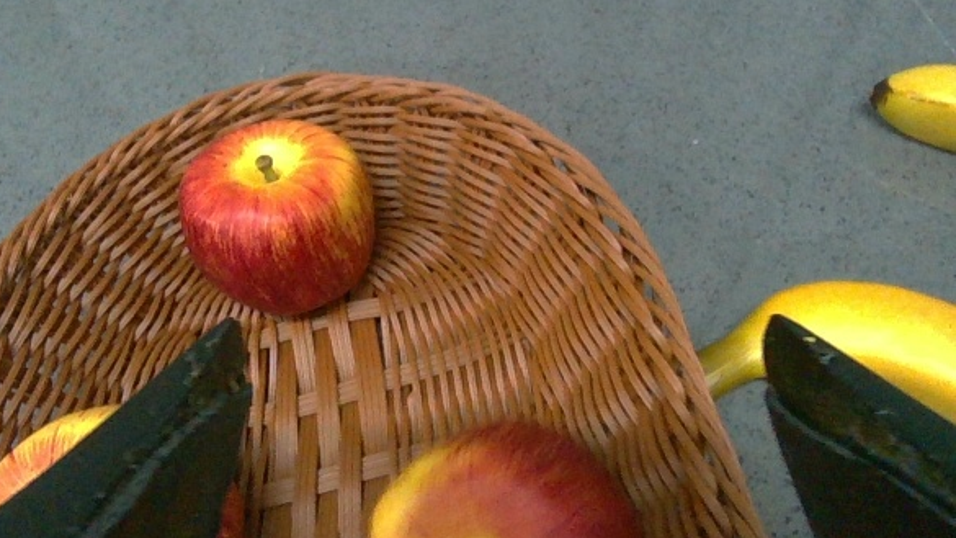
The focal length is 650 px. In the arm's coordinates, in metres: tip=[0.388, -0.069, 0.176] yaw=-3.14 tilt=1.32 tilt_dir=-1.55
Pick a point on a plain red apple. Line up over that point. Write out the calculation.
Plain red apple: pixel (275, 197)
Going straight down, the gripper lands at: (485, 510)
Error right in the picture ≈ -0.066 m
Error up in the picture ≈ 0.098 m
Picture right, in the arm's axes = (cos(yaw), sin(yaw)) = (cos(-3.14), sin(-3.14)) = (-1.000, -0.002)
Picture up, in the arm's axes = (-sin(yaw), cos(yaw)) = (0.002, -1.000)
Move = error right · picture right + error up · picture up = -0.066 · (-1.000, -0.002) + 0.098 · (0.002, -1.000) = (0.066, -0.098) m
Target = tip + move = (0.388, -0.069) + (0.066, -0.098) = (0.454, -0.167) m
Distance to move = √(0.066² + (-0.098)²) = 0.118 m
Already lined up (within 0.02 m)? 0.118 ≥ 0.02, so no
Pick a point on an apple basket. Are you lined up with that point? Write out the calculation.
Apple basket: pixel (515, 295)
Going straight down, the gripper lands at: (485, 510)
Error right in the picture ≈ 0.017 m
Error up in the picture ≈ 0.097 m
Picture right, in the arm's axes = (cos(yaw), sin(yaw)) = (cos(-3.14), sin(-3.14)) = (-1.000, -0.002)
Picture up, in the arm's axes = (-sin(yaw), cos(yaw)) = (0.002, -1.000)
Move = error right · picture right + error up · picture up = 0.017 · (-1.000, -0.002) + 0.097 · (0.002, -1.000) = (-0.017, -0.097) m
Target = tip + move = (0.388, -0.069) + (-0.017, -0.097) = (0.371, -0.166) m
Distance to move = √((-0.017)² + (-0.097)²) = 0.098 m
Lined up (within 0.02 m)? 0.098 ≥ 0.02, so no
